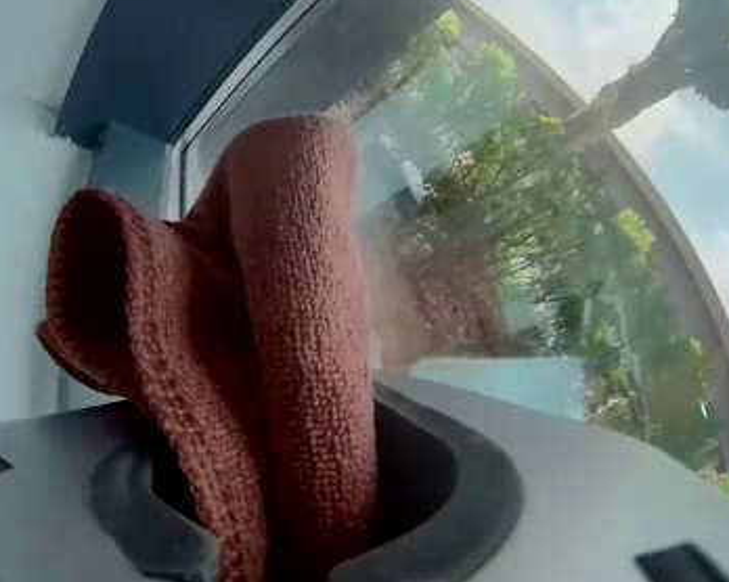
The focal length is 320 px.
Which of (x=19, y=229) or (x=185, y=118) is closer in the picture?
(x=19, y=229)

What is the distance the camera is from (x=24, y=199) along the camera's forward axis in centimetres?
17.3

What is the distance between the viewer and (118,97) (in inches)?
7.72

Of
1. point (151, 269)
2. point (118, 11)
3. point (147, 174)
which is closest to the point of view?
point (151, 269)

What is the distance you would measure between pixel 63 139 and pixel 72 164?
0.032 meters

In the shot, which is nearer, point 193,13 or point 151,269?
point 151,269

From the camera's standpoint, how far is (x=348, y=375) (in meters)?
0.065

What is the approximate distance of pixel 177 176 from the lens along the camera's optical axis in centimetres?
26.2

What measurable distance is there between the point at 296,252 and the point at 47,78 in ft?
1.158

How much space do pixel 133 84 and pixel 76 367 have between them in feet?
0.871

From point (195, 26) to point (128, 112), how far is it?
111mm

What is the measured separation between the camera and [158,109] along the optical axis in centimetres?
22.5

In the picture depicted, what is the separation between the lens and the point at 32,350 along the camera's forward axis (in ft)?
0.552

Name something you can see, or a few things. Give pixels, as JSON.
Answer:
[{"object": "dark red cloth", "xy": [252, 312]}, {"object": "window glass", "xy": [633, 206]}]

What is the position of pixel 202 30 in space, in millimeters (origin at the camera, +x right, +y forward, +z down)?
(-126, 174, -202)

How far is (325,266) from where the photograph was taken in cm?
6.7

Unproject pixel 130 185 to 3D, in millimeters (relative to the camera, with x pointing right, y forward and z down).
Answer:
(-210, 228, -87)

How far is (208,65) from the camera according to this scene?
0.205 meters
